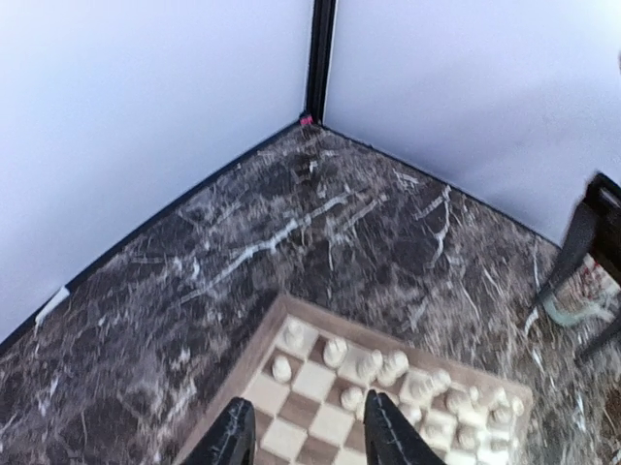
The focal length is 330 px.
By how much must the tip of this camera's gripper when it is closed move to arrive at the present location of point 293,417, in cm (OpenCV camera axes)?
(-1.0, 10.0, 15.9)

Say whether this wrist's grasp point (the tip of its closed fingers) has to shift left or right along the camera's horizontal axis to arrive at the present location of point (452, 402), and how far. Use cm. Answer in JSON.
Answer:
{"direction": "right", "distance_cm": 13.2}

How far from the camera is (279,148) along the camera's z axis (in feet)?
1.811

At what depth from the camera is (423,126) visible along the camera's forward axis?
1.823 ft

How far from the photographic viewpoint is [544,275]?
1.308 feet

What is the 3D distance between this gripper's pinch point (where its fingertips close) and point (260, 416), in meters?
0.191

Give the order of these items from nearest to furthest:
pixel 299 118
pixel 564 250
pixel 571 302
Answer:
1. pixel 564 250
2. pixel 571 302
3. pixel 299 118

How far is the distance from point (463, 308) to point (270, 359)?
23.6cm

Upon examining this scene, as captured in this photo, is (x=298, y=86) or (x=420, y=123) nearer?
(x=420, y=123)

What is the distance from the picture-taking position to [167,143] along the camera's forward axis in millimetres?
417

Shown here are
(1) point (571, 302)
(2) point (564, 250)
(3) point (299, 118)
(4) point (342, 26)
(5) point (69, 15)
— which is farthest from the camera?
(3) point (299, 118)

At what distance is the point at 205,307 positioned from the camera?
1.137 ft

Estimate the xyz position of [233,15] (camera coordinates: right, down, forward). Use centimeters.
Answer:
(-9.6, -30.3, 38.8)

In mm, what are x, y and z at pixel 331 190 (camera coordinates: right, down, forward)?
(43, -65, 488)

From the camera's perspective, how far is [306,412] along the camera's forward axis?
0.255 meters

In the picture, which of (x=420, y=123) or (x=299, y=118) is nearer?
(x=420, y=123)

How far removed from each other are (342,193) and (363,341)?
0.246 m

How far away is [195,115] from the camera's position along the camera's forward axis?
0.435m

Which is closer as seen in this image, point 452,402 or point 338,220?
point 452,402

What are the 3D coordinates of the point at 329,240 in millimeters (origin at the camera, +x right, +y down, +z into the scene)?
(34, 8, 422)

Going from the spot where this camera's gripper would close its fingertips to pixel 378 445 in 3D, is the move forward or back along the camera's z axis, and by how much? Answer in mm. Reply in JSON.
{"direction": "back", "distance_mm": 25}

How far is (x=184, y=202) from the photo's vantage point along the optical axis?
1.483 ft

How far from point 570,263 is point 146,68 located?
1.463ft

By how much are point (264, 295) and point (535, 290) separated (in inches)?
14.41

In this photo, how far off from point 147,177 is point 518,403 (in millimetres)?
516

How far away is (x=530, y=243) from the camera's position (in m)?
0.440

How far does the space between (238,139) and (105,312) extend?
34.8cm
